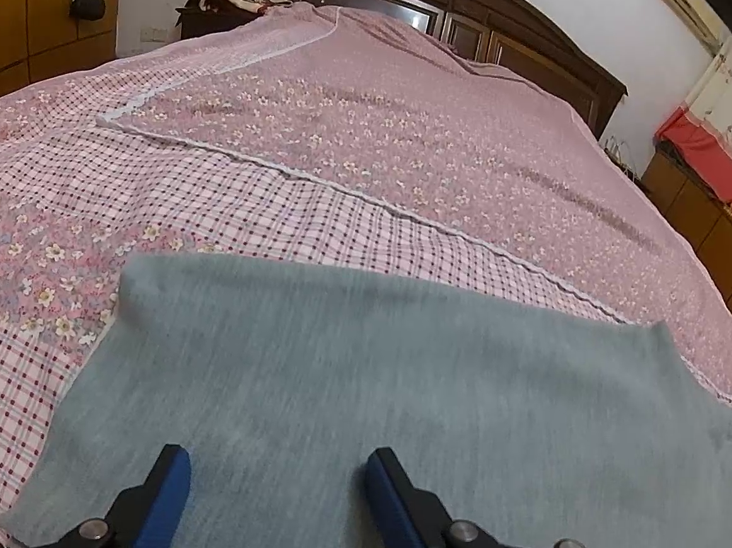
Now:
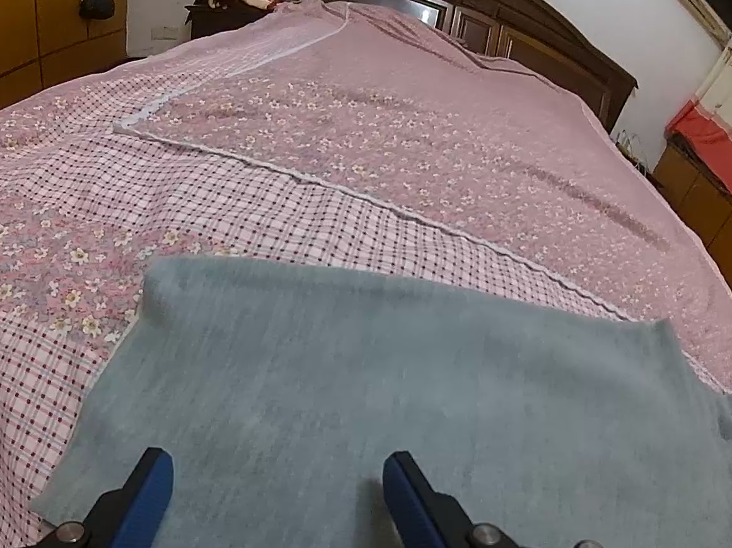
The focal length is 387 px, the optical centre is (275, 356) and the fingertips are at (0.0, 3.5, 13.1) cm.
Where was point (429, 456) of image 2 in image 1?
[427, 471]
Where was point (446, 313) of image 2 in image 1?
[442, 315]
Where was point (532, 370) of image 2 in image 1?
[533, 375]
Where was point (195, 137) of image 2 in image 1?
[180, 131]
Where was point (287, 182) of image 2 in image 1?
[276, 178]
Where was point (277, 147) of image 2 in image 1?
[265, 143]
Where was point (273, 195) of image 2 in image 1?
[261, 190]
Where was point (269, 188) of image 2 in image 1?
[257, 182]
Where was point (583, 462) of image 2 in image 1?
[586, 470]
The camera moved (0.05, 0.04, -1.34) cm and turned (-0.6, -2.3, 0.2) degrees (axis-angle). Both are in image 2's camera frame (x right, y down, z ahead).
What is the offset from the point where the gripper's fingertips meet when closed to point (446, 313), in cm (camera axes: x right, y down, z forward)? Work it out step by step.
Same point in image 1: (442, 315)
Lens distortion: too large to triangulate
Estimated depth ~ 18.0 cm
Right of the camera ~ 8.6 cm
Down from the camera ~ -2.2 cm
Offset = (right, down, depth) - fingertips = (8.6, -2.2, 18.0) - (0.0, 3.5, 13.1) = (8.6, -5.7, 4.9) cm
Would the fingertips close on that exact spot? no
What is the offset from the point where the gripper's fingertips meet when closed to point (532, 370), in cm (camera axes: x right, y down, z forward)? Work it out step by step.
Same point in image 1: (533, 375)
Lens distortion: significant, but it mostly cancels in the depth
Without the rotation = (533, 375) rotated by (0.6, 2.3, -0.2) degrees = (556, 370)
Disparity in x = 556 - 532 = 24 px
Pixels from centre = 556 - 275 = 281 px
Depth = (focal length * move right - pixels from centre * move ahead) / disparity = (387 * 0.05 - 281 * (-1.34)) / 24 = (19.35 - (-376.54)) / 24 = 395.89 / 24 = 16.5 cm
Right of the camera ~ 13.0 cm
Down from the camera ~ 0.7 cm
Offset = (right, down, depth) - fingertips = (13.0, 0.7, 16.5) - (0.0, 3.5, 13.1) = (13.0, -2.8, 3.4) cm
Would the fingertips close on that exact spot? no
